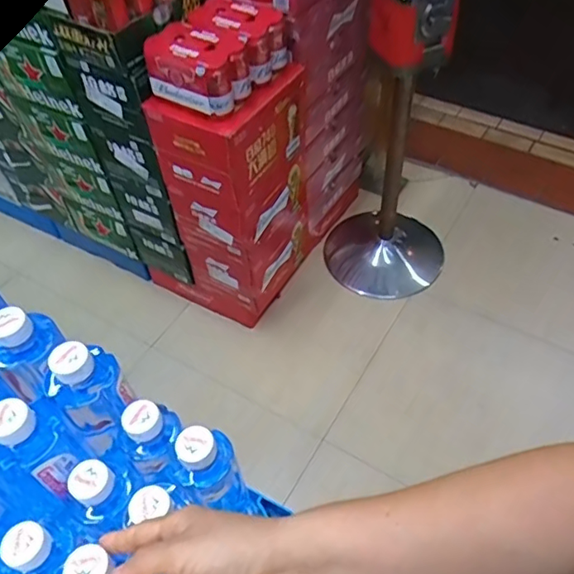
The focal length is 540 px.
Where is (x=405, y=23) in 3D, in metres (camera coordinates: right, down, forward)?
(0.243, -0.539, 1.114)

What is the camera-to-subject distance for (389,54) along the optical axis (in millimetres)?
1255

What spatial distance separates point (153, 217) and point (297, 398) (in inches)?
25.21

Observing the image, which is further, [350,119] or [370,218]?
[370,218]

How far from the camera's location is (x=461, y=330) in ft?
5.21

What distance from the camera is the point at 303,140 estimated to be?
4.592 ft

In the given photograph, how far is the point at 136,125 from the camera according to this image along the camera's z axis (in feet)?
4.03

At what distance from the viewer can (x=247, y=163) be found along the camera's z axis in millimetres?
1178

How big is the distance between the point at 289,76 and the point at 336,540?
107.8 centimetres

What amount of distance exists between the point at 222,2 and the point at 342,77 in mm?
411

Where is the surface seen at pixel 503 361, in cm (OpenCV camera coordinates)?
(63.4, 21.7, 156.1)

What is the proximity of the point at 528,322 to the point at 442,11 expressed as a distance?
0.96 metres

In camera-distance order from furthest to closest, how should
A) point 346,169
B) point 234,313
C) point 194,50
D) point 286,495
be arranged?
point 346,169 → point 234,313 → point 286,495 → point 194,50

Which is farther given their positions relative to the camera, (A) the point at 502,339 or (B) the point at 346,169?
(B) the point at 346,169

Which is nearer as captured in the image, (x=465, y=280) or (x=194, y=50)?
(x=194, y=50)

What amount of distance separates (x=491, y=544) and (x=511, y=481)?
0.133 feet

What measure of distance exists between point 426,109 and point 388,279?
3.125 feet

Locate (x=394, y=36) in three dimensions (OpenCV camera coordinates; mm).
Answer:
(235, -543, 1182)

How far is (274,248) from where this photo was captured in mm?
1485

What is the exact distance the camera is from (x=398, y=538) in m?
0.32

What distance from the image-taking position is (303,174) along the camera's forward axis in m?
1.48

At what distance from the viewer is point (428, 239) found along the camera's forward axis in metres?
1.88

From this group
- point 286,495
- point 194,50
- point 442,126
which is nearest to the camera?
point 194,50
